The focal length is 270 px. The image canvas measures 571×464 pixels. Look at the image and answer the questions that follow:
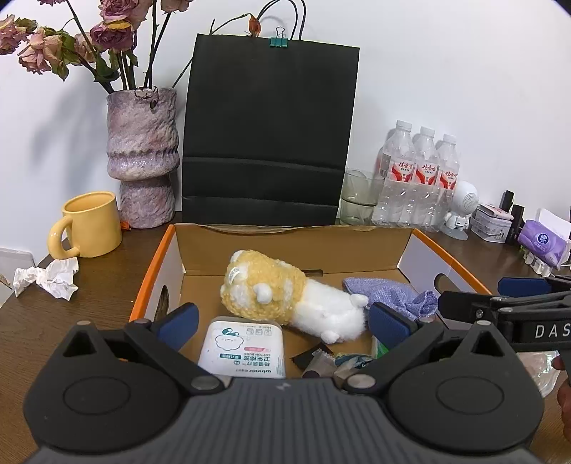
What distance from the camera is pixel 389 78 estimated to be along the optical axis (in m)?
0.436

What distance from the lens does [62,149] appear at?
0.430m

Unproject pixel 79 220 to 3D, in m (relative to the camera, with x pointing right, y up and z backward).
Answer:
(-0.289, 0.026, -0.295)

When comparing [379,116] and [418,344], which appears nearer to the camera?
[418,344]

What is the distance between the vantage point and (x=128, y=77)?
0.299 metres

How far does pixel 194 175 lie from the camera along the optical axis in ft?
1.266

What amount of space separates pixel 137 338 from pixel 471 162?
0.728 metres

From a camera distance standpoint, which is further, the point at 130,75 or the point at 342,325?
the point at 130,75

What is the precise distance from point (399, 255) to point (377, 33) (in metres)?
0.433

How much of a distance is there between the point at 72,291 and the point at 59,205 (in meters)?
0.419

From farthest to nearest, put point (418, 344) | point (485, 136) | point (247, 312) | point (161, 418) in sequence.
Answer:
1. point (485, 136)
2. point (247, 312)
3. point (418, 344)
4. point (161, 418)

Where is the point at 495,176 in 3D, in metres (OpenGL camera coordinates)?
(0.582, 0.173, -0.548)

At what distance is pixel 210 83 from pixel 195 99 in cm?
3.2

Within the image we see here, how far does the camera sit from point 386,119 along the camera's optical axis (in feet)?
1.570

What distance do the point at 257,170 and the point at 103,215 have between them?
0.244 meters

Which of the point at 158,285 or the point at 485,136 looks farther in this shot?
the point at 485,136

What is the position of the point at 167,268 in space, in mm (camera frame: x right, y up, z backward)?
(-115, -28, -246)

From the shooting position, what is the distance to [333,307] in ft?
0.739

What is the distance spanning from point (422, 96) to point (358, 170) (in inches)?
8.91

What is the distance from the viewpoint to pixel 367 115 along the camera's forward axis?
0.474m

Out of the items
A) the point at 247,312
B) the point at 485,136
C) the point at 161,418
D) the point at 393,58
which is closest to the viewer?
the point at 161,418

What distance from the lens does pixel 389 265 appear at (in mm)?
376

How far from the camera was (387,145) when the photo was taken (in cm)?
48.2
